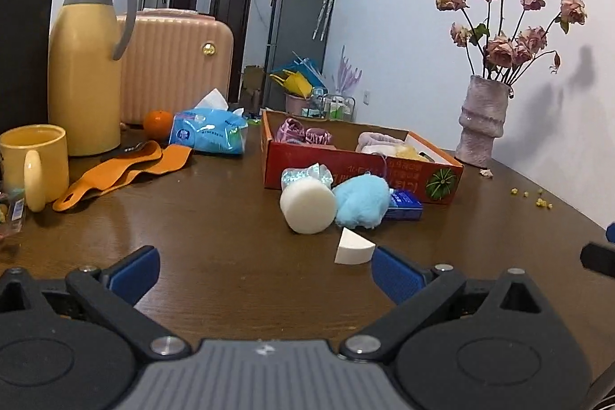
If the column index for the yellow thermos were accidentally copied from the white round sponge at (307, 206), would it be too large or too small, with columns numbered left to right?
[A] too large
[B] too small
[A] too large
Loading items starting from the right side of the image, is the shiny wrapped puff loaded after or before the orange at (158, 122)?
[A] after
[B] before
[B] before
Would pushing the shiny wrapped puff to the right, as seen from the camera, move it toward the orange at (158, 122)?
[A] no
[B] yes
[A] no
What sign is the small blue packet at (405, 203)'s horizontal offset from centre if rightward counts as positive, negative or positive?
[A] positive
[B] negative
[A] positive
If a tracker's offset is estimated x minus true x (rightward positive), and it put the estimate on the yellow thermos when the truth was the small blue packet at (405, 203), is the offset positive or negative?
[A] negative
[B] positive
[A] negative
